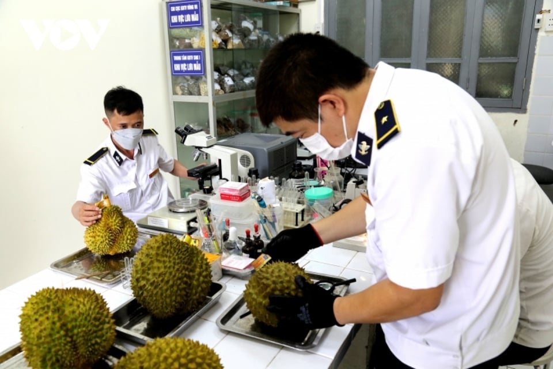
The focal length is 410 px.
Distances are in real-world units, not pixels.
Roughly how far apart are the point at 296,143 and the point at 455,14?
6.34ft

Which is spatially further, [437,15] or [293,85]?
[437,15]

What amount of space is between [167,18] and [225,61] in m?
0.59

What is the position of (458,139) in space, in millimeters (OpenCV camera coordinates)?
(366, -90, 823)

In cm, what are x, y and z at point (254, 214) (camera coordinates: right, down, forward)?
(-10, 14, 186)

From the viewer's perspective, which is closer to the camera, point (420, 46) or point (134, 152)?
point (134, 152)

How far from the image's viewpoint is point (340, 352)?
1.13 meters

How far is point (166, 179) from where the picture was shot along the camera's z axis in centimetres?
364

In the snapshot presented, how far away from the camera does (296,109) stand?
0.99 meters

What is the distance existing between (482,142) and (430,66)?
3.16 meters

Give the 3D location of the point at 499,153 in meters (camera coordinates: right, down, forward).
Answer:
(0.49, -0.07, 0.90)

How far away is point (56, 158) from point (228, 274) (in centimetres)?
190

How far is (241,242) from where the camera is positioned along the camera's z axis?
168 centimetres

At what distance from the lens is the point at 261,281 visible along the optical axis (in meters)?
1.17

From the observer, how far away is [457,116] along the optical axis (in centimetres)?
85

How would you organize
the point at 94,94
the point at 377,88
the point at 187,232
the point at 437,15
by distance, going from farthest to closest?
the point at 437,15 > the point at 94,94 > the point at 187,232 > the point at 377,88

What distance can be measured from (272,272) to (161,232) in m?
0.91

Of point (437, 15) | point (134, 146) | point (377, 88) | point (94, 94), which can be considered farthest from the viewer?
point (437, 15)

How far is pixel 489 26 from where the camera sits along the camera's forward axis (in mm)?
3406

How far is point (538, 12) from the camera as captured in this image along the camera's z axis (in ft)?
10.5

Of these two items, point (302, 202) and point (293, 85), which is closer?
point (293, 85)

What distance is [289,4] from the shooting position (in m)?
3.96

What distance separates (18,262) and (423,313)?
8.61ft
